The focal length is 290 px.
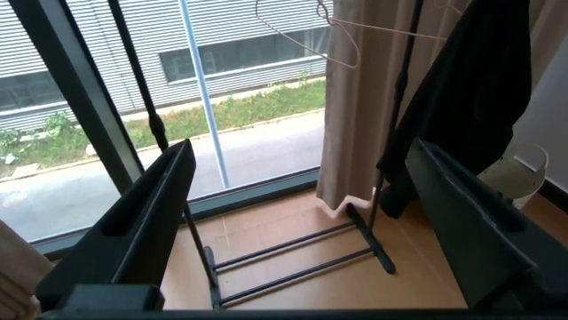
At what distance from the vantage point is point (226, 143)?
133.0 centimetres

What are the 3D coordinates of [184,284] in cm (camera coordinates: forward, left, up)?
(121.6, 39.7, -51.9)

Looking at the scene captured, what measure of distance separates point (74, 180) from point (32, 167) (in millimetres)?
142

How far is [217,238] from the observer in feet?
4.518

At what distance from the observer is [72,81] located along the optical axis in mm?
867

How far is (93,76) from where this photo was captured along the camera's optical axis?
96.3 cm

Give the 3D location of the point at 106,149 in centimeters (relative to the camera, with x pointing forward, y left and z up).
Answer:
(103.3, 61.2, 3.7)

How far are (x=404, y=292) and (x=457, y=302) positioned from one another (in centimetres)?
20.0

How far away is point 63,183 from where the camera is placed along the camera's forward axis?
1.160 metres

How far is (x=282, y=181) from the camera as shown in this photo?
1.550 m

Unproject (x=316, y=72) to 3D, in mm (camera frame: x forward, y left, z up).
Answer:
(1237, -158, 373)

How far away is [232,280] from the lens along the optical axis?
1.215 meters

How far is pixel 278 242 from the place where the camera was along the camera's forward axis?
1348 mm

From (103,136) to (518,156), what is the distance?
1.783 m

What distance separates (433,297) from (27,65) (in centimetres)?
162.2

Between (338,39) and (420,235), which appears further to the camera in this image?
(420,235)

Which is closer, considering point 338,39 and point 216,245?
point 338,39

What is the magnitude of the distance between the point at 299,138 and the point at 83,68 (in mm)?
901

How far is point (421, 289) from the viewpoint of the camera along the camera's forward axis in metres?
1.158

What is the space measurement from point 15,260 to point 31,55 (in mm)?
713
